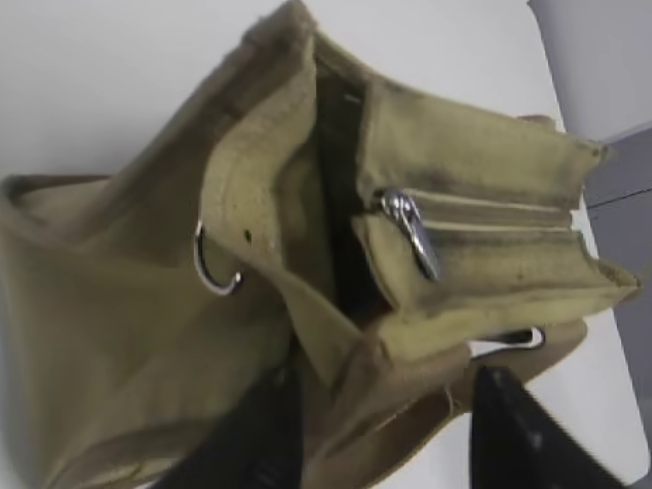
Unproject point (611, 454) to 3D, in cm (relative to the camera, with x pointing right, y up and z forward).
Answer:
(30.7, -22.5, 73.1)

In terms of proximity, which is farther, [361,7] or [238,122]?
[361,7]

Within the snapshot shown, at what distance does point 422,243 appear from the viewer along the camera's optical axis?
8.00 inches

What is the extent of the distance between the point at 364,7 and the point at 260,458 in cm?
56.5

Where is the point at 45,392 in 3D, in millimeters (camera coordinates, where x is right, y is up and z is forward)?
(-114, -60, 295)

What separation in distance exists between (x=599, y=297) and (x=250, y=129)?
7.94 inches

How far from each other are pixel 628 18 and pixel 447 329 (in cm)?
76.1

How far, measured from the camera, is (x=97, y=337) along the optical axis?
278 millimetres

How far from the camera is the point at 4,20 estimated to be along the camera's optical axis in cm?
36.4

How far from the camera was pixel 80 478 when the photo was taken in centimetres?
26.3

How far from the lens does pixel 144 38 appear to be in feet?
1.384

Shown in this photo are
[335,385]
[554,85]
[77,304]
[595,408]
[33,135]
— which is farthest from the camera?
[554,85]

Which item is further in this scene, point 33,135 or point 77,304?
point 33,135

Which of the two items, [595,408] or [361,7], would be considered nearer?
[361,7]

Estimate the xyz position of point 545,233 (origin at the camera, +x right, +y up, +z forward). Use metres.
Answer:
(0.093, 0.004, 0.289)

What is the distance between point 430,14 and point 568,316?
474mm

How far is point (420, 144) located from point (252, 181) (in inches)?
2.08

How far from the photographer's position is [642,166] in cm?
128.9

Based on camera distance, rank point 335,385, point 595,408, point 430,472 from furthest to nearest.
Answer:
point 595,408 > point 430,472 > point 335,385

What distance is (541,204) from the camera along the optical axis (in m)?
0.289

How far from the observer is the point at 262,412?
0.099m

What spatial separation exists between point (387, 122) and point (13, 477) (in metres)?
0.235

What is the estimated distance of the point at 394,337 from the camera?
0.604 feet
